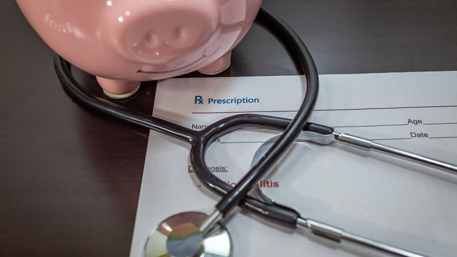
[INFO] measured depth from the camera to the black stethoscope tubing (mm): 343
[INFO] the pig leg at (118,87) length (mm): 26
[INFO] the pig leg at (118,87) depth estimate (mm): 364
